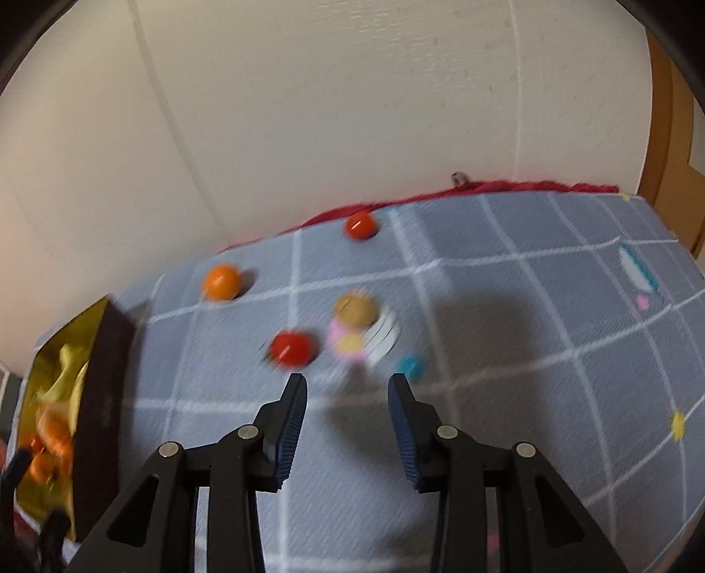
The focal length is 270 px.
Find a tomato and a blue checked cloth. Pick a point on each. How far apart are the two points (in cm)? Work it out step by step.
Tomato: at (292, 347), depth ≈ 17.7 cm
Blue checked cloth: at (554, 315), depth ≈ 16.9 cm
Offset across the image ≈ 20.2 cm
Depth offset = 17.7 - 16.9 = 0.8 cm
Distance = sqrt(offset across the image^2 + depth offset^2) = sqrt(20.2^2 + 0.8^2) = 20.2 cm
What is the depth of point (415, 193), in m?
0.31
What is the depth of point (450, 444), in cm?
6.9
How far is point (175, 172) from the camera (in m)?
0.25
